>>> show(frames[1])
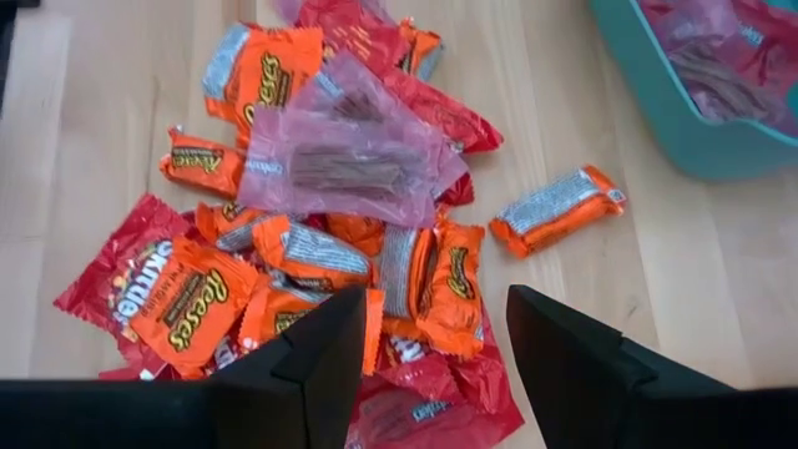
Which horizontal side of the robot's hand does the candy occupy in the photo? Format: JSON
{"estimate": "right"}
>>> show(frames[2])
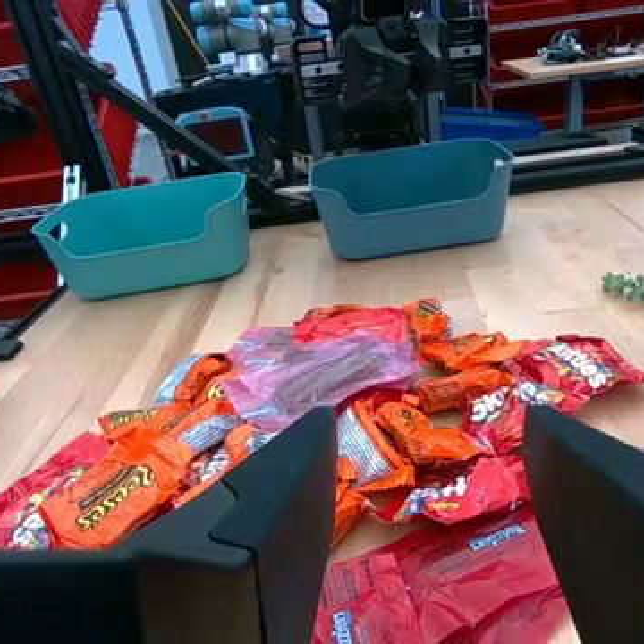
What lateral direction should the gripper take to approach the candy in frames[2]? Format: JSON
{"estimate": "right"}
